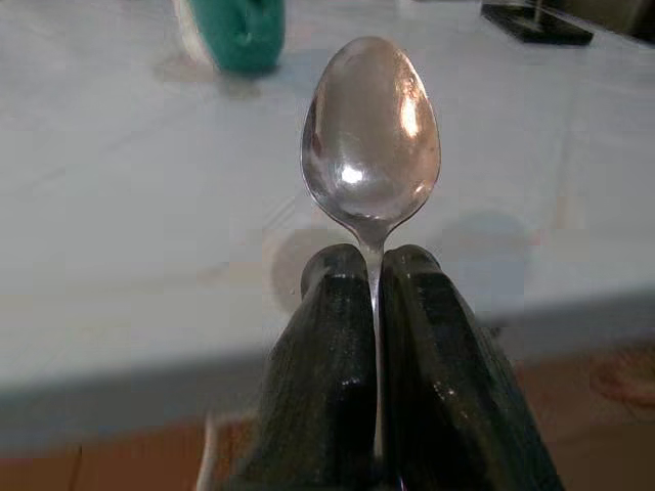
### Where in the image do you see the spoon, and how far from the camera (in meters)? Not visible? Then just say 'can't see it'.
x=369, y=134, 0.12m

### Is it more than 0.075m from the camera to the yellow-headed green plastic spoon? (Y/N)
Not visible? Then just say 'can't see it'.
can't see it

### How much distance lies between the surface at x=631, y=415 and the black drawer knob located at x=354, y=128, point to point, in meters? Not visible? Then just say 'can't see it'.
can't see it

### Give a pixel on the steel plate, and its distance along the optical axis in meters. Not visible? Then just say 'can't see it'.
can't see it

